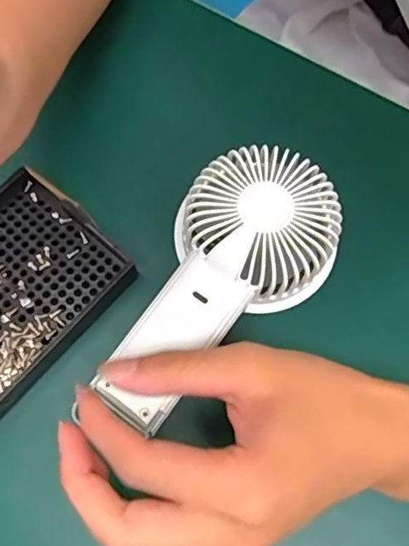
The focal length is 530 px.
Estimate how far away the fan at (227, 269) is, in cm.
27.7
